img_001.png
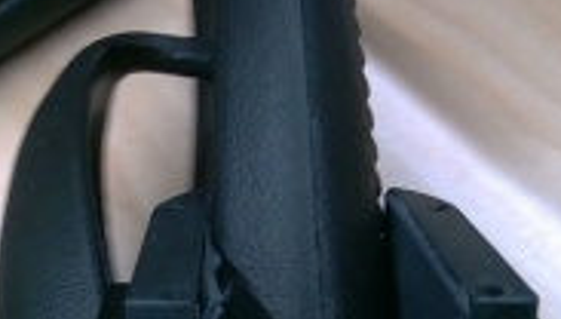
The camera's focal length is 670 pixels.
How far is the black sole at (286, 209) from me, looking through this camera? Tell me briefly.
I'd estimate 8.7 centimeters.

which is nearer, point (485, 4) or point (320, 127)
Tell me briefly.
Point (320, 127) sits closer.

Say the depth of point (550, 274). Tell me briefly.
Maybe 19.1 centimeters.

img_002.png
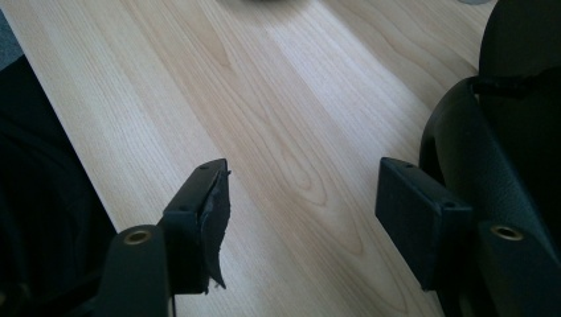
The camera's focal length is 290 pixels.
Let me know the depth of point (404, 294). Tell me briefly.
It's about 16.7 centimeters away.

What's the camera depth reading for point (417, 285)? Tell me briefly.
Somewhere near 16.8 centimeters.

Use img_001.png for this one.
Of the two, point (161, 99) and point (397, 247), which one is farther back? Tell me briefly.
Looks like point (161, 99).

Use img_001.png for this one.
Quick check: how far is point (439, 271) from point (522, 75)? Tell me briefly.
It comes to 15.6 centimeters.

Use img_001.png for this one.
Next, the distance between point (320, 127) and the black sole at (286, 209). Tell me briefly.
Somewhere around 1.3 centimeters.

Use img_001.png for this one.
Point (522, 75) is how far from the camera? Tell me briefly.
Approximately 21.7 centimeters.

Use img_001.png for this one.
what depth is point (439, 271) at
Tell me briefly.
7.8 centimeters from the camera.

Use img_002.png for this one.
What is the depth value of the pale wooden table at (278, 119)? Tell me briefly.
The pale wooden table at (278, 119) sits about 19.8 centimeters away.

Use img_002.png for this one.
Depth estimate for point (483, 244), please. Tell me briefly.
Point (483, 244) sits about 6.3 centimeters away.

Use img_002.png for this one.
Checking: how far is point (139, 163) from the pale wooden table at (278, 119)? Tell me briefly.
Roughly 9.8 centimeters in a straight line.

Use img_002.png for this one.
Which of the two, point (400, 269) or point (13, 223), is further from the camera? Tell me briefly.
Point (13, 223) is the more distant one.

